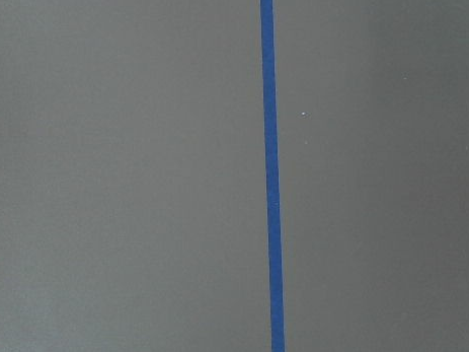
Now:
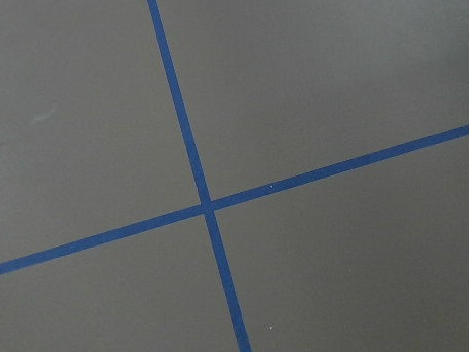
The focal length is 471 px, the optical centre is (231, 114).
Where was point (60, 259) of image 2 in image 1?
out of view
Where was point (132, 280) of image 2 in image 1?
[163, 27]
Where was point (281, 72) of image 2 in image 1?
out of view
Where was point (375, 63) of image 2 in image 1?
out of view
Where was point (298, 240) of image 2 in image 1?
[357, 34]
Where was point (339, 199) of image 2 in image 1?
[417, 2]
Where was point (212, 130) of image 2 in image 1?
out of view
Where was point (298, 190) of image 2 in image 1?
out of view
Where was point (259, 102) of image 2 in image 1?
out of view
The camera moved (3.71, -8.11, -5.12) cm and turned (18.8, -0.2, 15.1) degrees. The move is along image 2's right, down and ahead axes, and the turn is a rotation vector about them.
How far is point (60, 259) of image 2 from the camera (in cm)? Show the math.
Same point in image 1: out of view, so can't triangulate
Depth: about 43.9 cm
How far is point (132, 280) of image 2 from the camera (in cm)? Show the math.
Same point in image 1: (163, 27)
Lens distortion: small
With the camera's turn undone = (163, 27) rotated by (-18.8, 0.2, -15.1) degrees = (165, 202)
Shift in y = 202 - 280 = -78 px
Pixels from centre = 202 - 114 = 88 px
Depth = (focal length * move down - pixels from centre * move ahead) / shift = (471 * (-8.11) - 88 * (-5.12)) / (-78) = (-3819.81 - (-450.56)) / (-78) = -3369.25 / (-78) = 43.2 cm
